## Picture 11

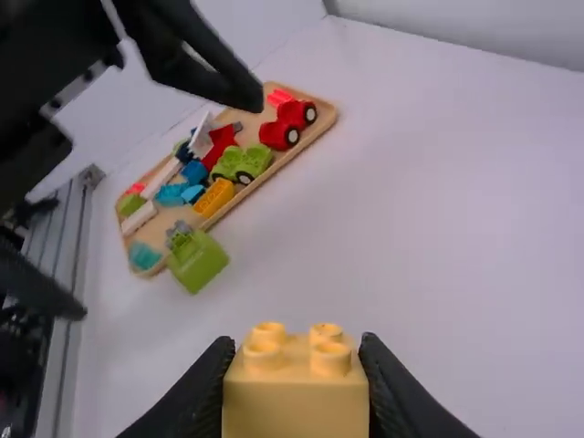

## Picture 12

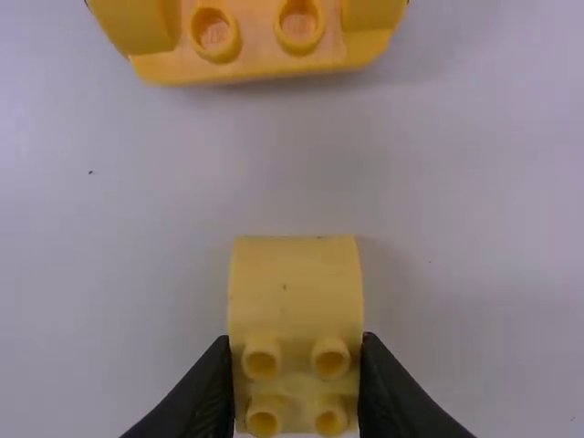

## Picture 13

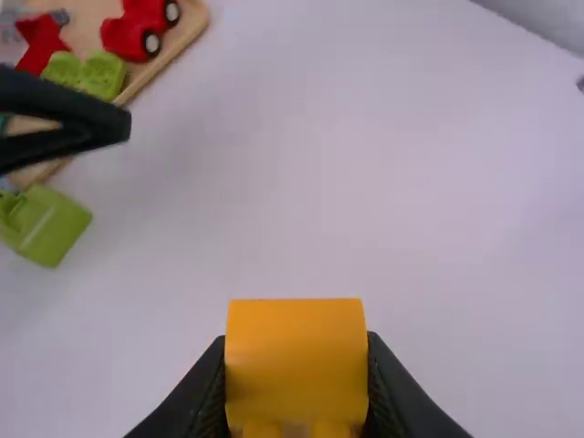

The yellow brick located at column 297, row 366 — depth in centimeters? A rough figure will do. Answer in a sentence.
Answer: It's about 8 cm away.
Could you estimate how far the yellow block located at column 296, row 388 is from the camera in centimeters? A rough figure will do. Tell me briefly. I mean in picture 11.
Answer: Somewhere near 7 cm.
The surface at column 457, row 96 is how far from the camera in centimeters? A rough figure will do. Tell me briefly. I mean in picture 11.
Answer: 44 cm.
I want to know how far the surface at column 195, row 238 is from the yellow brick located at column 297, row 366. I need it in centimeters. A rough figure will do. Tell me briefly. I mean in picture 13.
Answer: About 25 cm, straight-line.
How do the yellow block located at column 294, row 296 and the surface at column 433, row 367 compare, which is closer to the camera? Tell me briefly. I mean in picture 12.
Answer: The yellow block located at column 294, row 296, I think.
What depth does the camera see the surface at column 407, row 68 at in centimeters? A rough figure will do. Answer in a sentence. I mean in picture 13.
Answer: I'd estimate 34 cm.
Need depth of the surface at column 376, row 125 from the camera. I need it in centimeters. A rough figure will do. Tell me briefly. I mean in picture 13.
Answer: About 32 cm.
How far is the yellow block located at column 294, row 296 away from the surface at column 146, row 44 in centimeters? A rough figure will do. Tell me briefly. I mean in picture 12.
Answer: ~6 cm
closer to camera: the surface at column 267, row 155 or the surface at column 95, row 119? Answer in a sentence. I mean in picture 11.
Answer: That would be the surface at column 267, row 155.
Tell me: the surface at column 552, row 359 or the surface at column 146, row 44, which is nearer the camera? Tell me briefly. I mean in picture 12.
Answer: The surface at column 146, row 44, I think.
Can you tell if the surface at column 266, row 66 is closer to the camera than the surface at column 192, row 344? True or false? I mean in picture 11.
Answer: False
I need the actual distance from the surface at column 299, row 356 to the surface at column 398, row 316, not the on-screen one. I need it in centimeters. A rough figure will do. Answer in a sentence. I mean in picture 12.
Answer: They're about 4 cm apart.
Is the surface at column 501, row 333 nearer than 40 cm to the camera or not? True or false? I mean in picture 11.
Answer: True
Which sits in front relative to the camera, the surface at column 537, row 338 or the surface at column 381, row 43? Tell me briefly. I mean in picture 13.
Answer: The surface at column 537, row 338, it seems.
